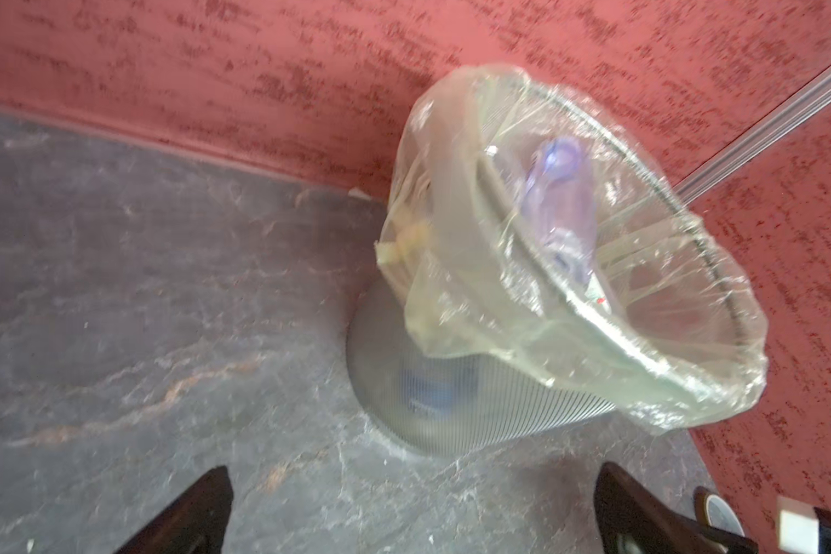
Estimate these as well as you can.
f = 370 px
Prompt: Please give the horizontal and the vertical move that line up the jaws with the bluish bottle at (560, 193). (in mm)
Response: Jog 129 millimetres right and 5 millimetres up.

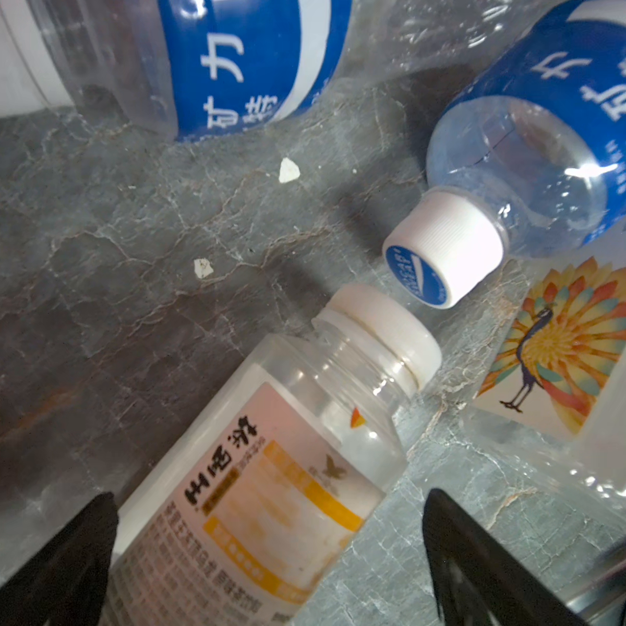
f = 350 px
Prompt: Please give the horizontal and the vertical move that line up the jaws with the beige-orange label at (293, 433). (in mm)
Response: Jog 7 millimetres right and 24 millimetres up.

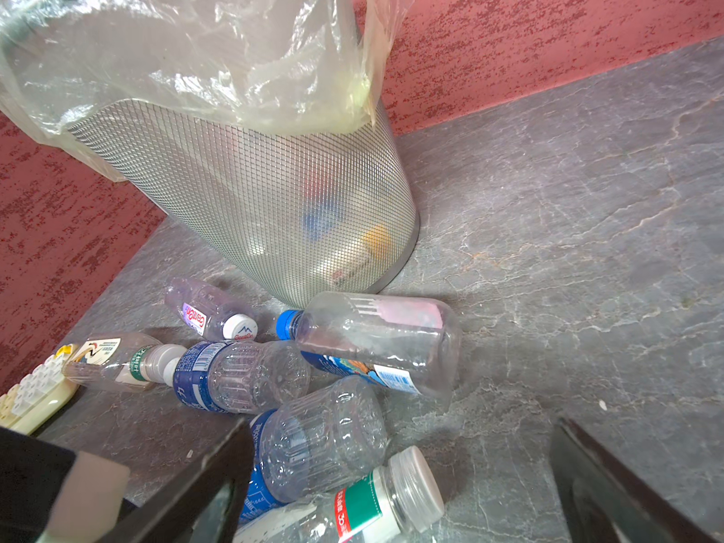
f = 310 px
Prompt: Please give the horizontal and the vertical move that line up the jaws with the bin at (274, 197). (in mm)
Response: Jog 93 millimetres left and 24 millimetres up.

